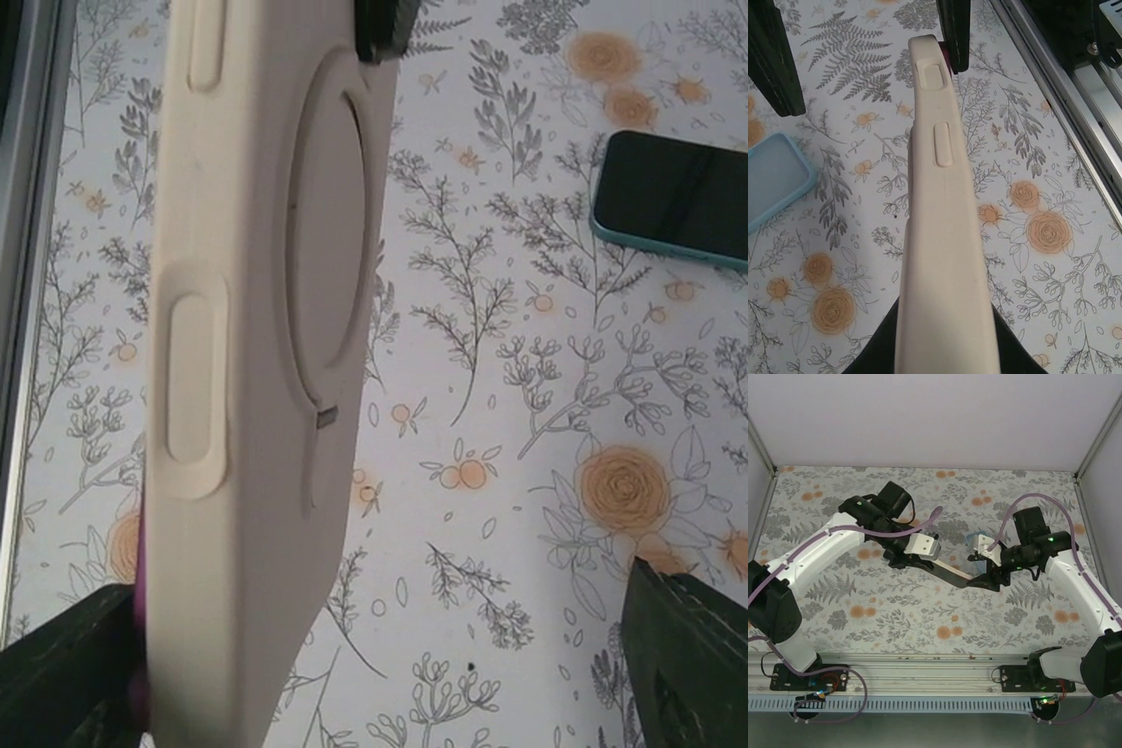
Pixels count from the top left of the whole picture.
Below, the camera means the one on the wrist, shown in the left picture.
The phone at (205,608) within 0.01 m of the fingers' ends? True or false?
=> false
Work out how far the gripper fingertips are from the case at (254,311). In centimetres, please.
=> About 4.9 cm straight-line.
